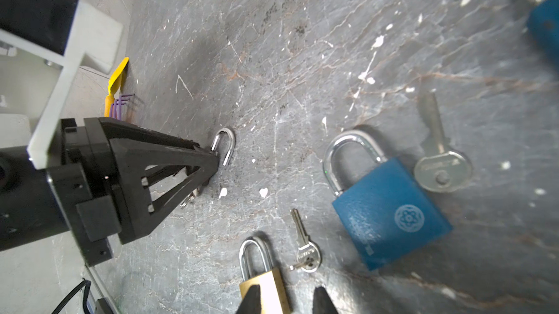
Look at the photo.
[request] If you stood behind the lens, would the blue padlock at pixel x=390, y=217 be on your right compared to the brass padlock at pixel x=276, y=311?
[reply] yes
[request] In a swap of the blue padlock at pixel x=390, y=217 and the brass padlock at pixel x=276, y=311, is the brass padlock at pixel x=276, y=311's trip across the image toward the left or right?
[reply] right
[request] Would the small silver key at pixel x=444, y=169 have a smaller row number than the blue padlock at pixel x=390, y=217 in an image array where row 0 is the top?
[reply] yes
